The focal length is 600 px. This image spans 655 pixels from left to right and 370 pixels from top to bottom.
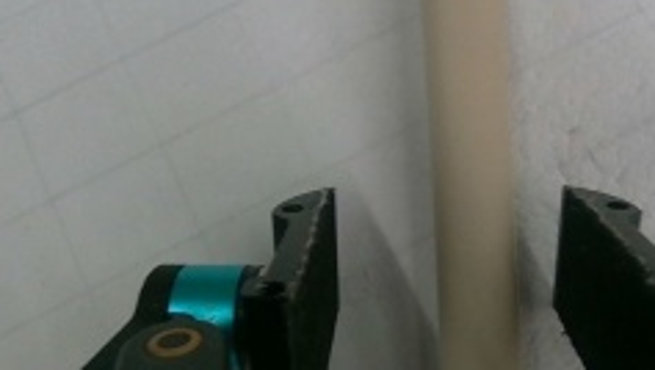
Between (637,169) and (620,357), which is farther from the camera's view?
(637,169)

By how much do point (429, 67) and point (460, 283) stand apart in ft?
0.134

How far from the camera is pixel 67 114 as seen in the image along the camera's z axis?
0.122 meters

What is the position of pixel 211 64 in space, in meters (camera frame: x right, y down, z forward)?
(-0.022, -0.023, 0.120)

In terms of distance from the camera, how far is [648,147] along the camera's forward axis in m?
0.105

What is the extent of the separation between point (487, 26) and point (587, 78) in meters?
0.021

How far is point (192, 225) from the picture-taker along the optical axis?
0.373 feet

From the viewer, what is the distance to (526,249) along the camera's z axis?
10.4cm

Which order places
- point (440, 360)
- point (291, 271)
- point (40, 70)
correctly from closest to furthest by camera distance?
1. point (291, 271)
2. point (440, 360)
3. point (40, 70)

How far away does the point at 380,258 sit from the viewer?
10.8 centimetres

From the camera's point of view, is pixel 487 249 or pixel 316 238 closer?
pixel 316 238

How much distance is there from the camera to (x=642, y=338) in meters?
0.066

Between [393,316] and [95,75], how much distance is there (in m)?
0.074

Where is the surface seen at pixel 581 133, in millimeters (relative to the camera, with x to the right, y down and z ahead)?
(47, -9, 107)

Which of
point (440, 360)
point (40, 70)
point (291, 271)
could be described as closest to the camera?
point (291, 271)

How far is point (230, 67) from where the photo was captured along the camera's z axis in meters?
0.119

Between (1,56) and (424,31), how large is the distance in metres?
0.084

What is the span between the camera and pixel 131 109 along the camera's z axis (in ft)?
0.396

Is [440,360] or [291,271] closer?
[291,271]

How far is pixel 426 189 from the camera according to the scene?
0.109 metres

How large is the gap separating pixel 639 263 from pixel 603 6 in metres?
0.064

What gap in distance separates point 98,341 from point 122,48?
56mm

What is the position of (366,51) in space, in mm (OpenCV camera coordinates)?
(8, -26, 116)
